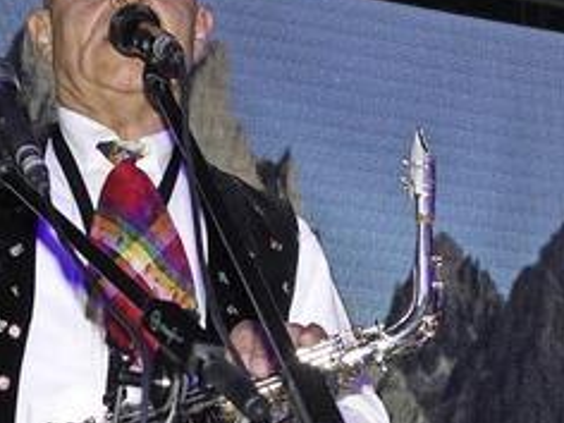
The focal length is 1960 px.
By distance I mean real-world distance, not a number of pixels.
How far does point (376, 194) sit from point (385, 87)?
357mm

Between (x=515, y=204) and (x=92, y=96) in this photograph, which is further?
(x=515, y=204)

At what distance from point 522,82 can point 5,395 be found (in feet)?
12.2

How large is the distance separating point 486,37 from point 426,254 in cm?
337

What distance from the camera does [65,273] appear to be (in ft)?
9.50

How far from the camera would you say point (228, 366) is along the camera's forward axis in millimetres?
2165

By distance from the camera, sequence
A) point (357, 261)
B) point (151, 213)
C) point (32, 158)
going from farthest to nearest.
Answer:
point (357, 261)
point (151, 213)
point (32, 158)

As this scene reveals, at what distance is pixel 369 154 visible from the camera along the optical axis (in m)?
5.94

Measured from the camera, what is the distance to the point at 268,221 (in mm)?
3120

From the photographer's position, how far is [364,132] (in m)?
5.95

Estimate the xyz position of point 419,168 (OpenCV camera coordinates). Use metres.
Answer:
(0.20, -0.06, 2.85)

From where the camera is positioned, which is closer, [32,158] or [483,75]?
[32,158]

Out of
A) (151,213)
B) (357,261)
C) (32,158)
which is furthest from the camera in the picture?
(357,261)

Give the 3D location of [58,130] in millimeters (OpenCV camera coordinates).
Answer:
(-348, -126, 3090)

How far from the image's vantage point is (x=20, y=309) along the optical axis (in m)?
2.83

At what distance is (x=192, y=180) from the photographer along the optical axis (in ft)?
7.83

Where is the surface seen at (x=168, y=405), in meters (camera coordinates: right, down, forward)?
(-0.13, 0.22, 2.24)

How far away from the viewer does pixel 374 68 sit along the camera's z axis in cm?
606

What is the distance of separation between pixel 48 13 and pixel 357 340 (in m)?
0.80

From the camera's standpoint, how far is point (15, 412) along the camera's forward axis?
9.14 feet

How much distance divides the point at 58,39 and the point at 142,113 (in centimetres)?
22

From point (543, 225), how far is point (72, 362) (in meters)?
3.48
